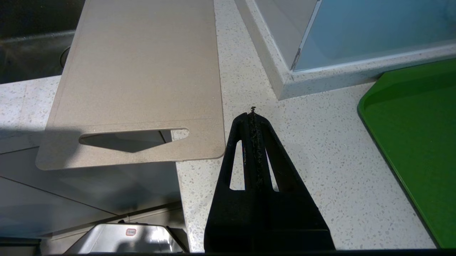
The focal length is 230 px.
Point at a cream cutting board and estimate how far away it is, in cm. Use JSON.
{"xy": [139, 78], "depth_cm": 37.2}
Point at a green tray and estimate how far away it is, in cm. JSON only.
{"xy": [416, 142], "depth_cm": 34.0}
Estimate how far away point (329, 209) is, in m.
0.291
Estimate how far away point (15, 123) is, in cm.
33.6
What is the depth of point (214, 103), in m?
0.355
